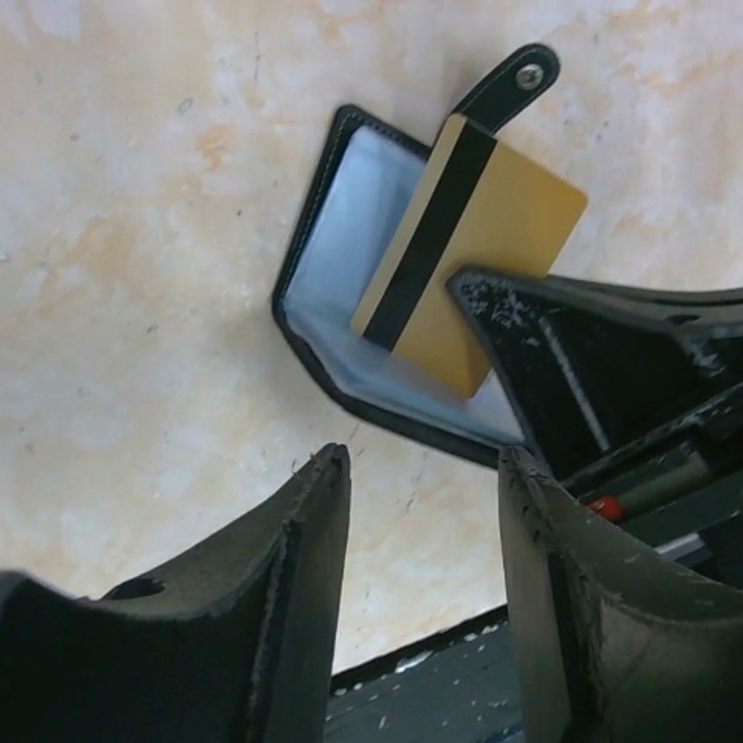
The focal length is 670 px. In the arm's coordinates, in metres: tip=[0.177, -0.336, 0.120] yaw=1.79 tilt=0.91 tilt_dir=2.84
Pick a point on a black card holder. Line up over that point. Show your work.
Black card holder: at (362, 184)
Going straight down, the gripper lands at: (256, 394)
Error right in the image ≈ 0.037 m
Error up in the image ≈ 0.076 m
Image right, in the arm's axes = (cos(yaw), sin(yaw)) = (cos(1.79), sin(1.79)) = (-0.217, 0.976)
Image up, in the arm's axes = (-sin(yaw), cos(yaw)) = (-0.976, -0.217)
Move = error right * image right + error up * image up = 0.037 * (-0.217, 0.976) + 0.076 * (-0.976, -0.217) = (-0.082, 0.020) m
Target = tip + move = (0.177, -0.336) + (-0.082, 0.020) = (0.095, -0.316) m
Length of the move = sqrt((-0.082)^2 + 0.020^2) = 0.084 m
Lined up already (within 0.02 m)? 0.084 >= 0.02, so no
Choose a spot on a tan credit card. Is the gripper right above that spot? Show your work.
Tan credit card: at (494, 209)
Going straight down, the gripper lands at: (256, 394)
Error right in the image ≈ 0.060 m
Error up in the image ≈ 0.063 m
Image right, in the arm's axes = (cos(yaw), sin(yaw)) = (cos(1.79), sin(1.79)) = (-0.217, 0.976)
Image up, in the arm's axes = (-sin(yaw), cos(yaw)) = (-0.976, -0.217)
Move = error right * image right + error up * image up = 0.060 * (-0.217, 0.976) + 0.063 * (-0.976, -0.217) = (-0.075, 0.045) m
Target = tip + move = (0.177, -0.336) + (-0.075, 0.045) = (0.102, -0.291) m
Length of the move = sqrt((-0.075)^2 + 0.045^2) = 0.087 m
Lined up (within 0.02 m)? 0.087 >= 0.02, so no
